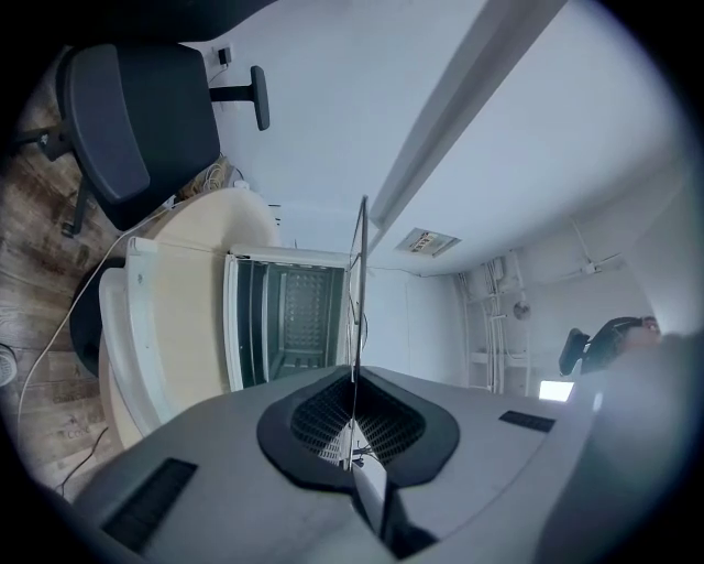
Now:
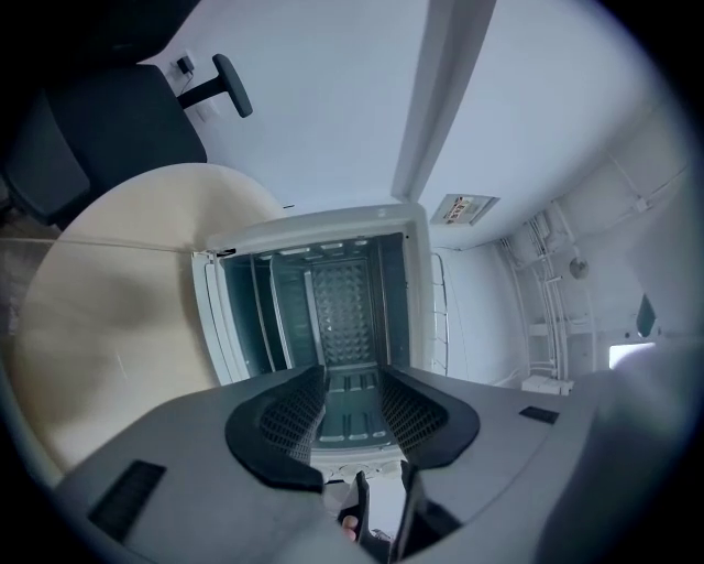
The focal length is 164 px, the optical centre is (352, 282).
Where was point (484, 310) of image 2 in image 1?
[432, 332]
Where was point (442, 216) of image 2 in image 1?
[408, 245]
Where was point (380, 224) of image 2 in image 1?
[332, 261]
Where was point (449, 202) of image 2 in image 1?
[416, 234]
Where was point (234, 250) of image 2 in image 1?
[249, 257]
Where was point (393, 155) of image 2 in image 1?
[376, 186]
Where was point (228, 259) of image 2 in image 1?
[241, 261]
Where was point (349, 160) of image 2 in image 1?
[338, 180]
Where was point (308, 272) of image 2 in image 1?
[284, 274]
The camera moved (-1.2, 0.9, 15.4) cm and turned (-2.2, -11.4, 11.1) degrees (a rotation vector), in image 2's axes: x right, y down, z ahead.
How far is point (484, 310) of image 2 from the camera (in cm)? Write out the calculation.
In image 1: (432, 332)
Lens distortion: too large to triangulate
Estimated depth: about 171.8 cm
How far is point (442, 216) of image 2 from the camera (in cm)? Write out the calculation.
In image 1: (408, 245)
Lens distortion: too large to triangulate
Estimated depth: about 133.1 cm
